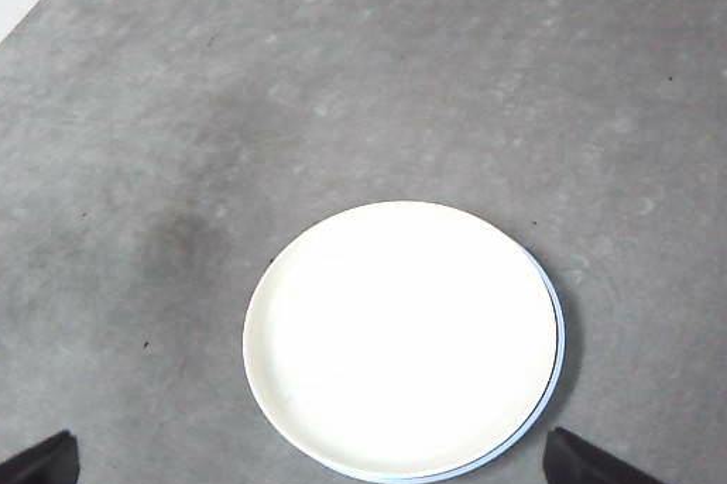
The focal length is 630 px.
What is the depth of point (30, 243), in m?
0.614
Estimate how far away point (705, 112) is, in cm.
46.7
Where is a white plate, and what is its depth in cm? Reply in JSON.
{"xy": [397, 335], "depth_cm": 44.4}
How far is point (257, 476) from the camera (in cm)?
42.7
